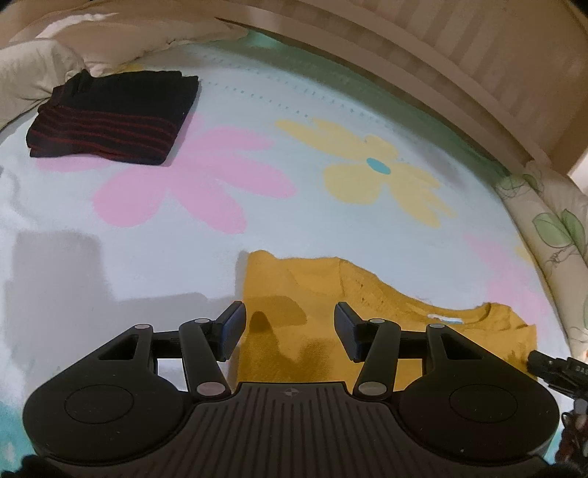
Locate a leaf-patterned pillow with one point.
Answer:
(551, 228)

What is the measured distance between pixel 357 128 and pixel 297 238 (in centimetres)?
34.9

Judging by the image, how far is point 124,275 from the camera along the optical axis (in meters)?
0.173

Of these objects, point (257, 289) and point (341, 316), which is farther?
point (257, 289)

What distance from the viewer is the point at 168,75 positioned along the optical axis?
14.01 inches

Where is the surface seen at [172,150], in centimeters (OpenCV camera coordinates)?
(-13.1, -10.8, 27.1)

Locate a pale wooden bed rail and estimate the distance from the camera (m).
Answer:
[422,55], 0.695 m

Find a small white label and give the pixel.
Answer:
[443, 319]

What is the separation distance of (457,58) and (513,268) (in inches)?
31.84

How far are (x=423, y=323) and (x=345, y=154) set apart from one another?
275 millimetres

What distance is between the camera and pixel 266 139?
1.139 feet

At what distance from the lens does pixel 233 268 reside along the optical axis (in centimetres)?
21.4

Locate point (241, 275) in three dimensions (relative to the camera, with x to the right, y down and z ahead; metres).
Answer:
(-0.039, 0.021, 0.213)

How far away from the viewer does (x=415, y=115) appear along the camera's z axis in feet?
2.612

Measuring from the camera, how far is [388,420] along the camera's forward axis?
51 mm

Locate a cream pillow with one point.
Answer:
[33, 77]

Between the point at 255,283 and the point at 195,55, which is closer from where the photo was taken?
the point at 255,283

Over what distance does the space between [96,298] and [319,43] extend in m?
0.944

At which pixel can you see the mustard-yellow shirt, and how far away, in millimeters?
(312, 331), 195 millimeters

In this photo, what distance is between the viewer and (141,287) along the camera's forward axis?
17.4 cm

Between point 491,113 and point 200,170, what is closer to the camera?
point 200,170

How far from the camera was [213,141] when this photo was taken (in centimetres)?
30.6
